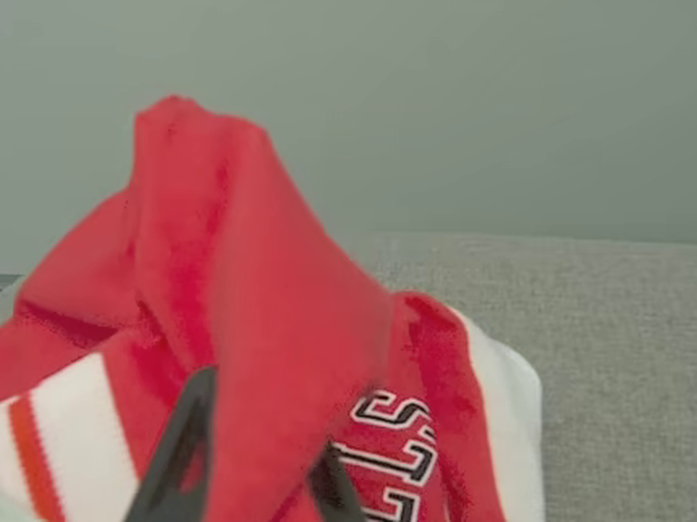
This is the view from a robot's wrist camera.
Can you tell if the spot at column 631, row 207 is more than 37 cm away from the camera? Yes or no?
Yes
From the camera, how far is the spot at column 435, row 333?
20.5 cm
Does the spot at column 73, row 2 lie beyond 80 cm of the camera? Yes or no?
No
How far would I have to move to get from the spot at column 73, row 2 to the spot at column 633, row 404 in a straight line?
45.2 cm
